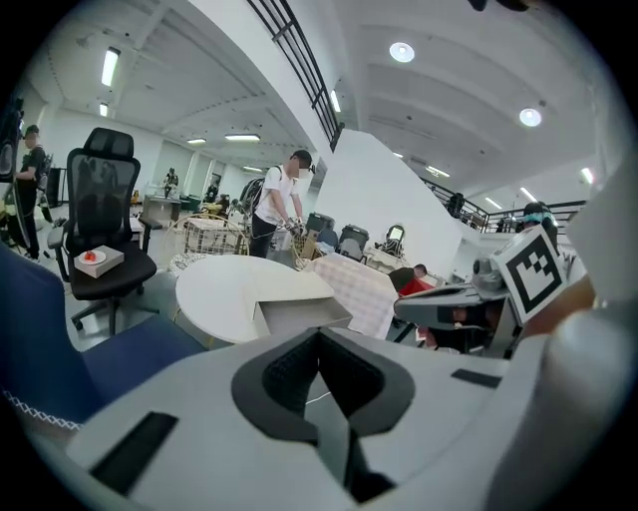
Prompt: Tell me the distance between the camera and the spot at pixel (344, 230). Roughly is fine.
Response: About 3.2 m.

Prompt: distance between the spot at pixel (438, 327) and the spot at pixel (344, 230)? Roughly is fine.
Response: About 3.1 m.

Prompt: distance from camera to the spot at pixel (368, 317)? Roughly is fine.
Response: About 1.0 m.

Prompt: How much distance separates the camera from the spot at pixel (373, 242)? Roughly is fine.
Response: About 3.7 m.

